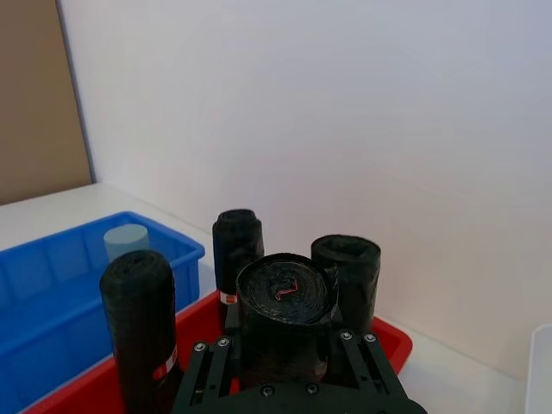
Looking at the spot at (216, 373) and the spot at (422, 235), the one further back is the spot at (422, 235).
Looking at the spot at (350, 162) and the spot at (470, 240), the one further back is the spot at (350, 162).
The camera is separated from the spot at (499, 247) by 30 cm.
